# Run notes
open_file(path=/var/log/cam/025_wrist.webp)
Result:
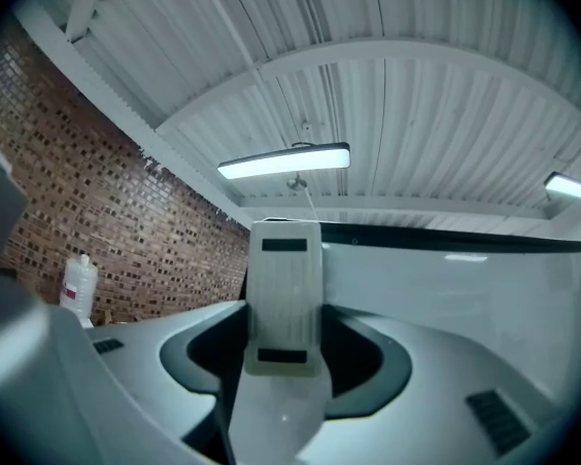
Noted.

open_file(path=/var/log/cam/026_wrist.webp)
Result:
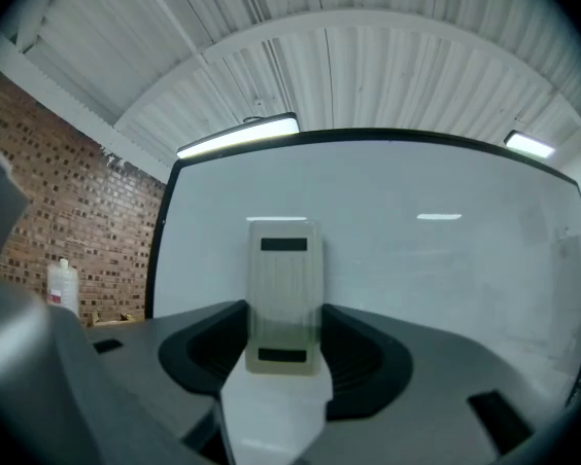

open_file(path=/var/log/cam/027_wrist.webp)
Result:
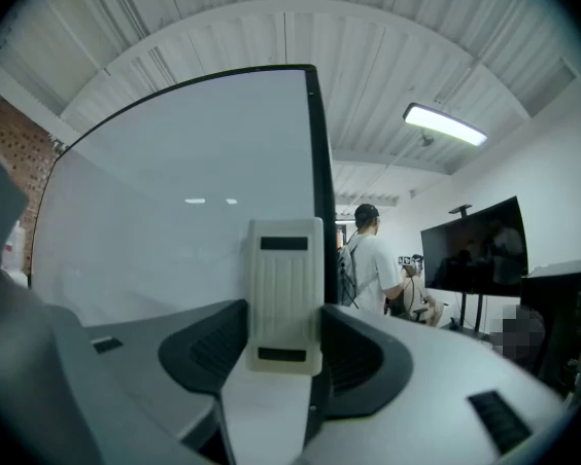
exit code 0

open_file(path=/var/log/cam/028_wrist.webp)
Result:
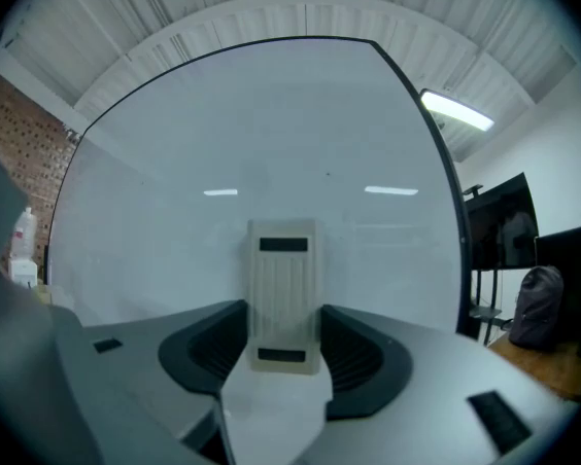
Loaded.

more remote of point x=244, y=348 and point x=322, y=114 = point x=322, y=114
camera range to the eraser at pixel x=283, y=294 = 0.10 meters
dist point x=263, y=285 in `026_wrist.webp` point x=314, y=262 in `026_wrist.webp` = 0.04 meters
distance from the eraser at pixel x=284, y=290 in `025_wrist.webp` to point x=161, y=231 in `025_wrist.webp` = 1.91 meters
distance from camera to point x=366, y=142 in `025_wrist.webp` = 1.22 meters
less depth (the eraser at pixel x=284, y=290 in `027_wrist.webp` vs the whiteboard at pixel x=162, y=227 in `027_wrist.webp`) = the eraser
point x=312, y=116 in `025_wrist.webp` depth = 1.09 meters
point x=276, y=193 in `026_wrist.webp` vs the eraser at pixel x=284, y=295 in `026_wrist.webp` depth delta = 0.05 meters
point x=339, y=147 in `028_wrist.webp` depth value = 0.14 meters
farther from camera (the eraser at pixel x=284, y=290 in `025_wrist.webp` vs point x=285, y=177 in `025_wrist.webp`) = point x=285, y=177 in `025_wrist.webp`
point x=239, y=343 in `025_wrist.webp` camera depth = 0.08 meters
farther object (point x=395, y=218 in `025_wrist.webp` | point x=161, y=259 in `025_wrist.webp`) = point x=395, y=218 in `025_wrist.webp`
